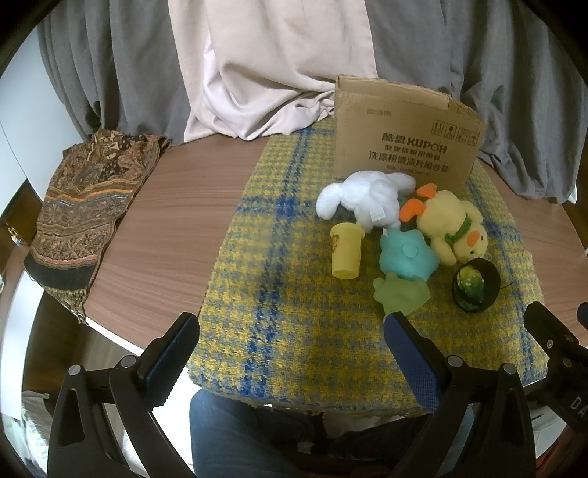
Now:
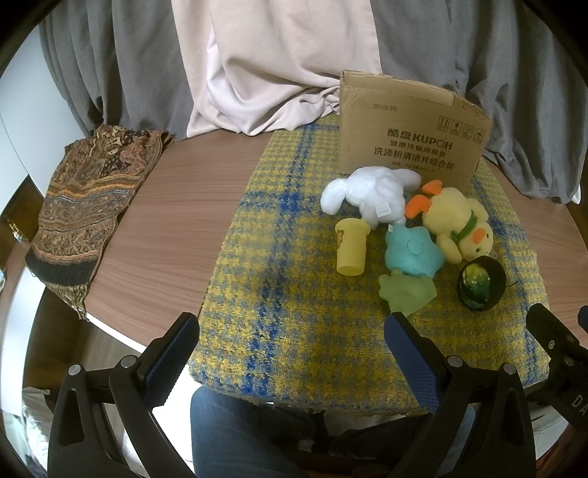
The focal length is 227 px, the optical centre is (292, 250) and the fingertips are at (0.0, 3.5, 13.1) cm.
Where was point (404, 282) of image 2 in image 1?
[399, 285]
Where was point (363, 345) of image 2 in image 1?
[359, 347]
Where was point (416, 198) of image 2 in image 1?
[410, 202]
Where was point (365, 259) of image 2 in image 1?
[359, 263]
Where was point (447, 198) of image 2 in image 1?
[441, 201]
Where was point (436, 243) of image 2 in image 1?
[431, 246]
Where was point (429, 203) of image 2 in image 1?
[424, 207]
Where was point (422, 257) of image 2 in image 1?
[416, 260]
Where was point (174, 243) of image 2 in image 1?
[172, 248]
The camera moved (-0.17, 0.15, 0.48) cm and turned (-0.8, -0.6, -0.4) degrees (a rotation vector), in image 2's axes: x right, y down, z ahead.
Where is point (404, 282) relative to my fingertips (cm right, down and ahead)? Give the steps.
Same point in image 1: (399, 285)
Lens distortion: small
With the camera's turn undone = (399, 285) rotated by (0.8, 0.6, 0.4) degrees = (401, 283)
Parallax in x = 401 - 404 = -3 px, too small to triangulate
Estimated depth ≈ 20.0 cm
Right of the camera ≈ 11.0 cm
Down from the camera ≈ 3.2 cm
From the fingertips = (right, down, depth) - fingertips = (11.0, 3.2, 20.0) - (0.0, 3.5, 13.1) = (11.0, -0.3, 6.9) cm
Is that point where the fingertips would close? no
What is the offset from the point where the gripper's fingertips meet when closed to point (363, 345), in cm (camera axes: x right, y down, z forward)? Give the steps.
Same point in image 1: (359, 347)
Lens distortion: too large to triangulate
Estimated depth ≈ 20.3 cm
Right of the camera ≈ 7.1 cm
Down from the camera ≈ 9.5 cm
From the fingertips = (right, down, depth) - fingertips = (7.1, 9.5, 20.3) - (0.0, 3.5, 13.1) = (7.1, 6.0, 7.2) cm
Is that point where the fingertips would close? no
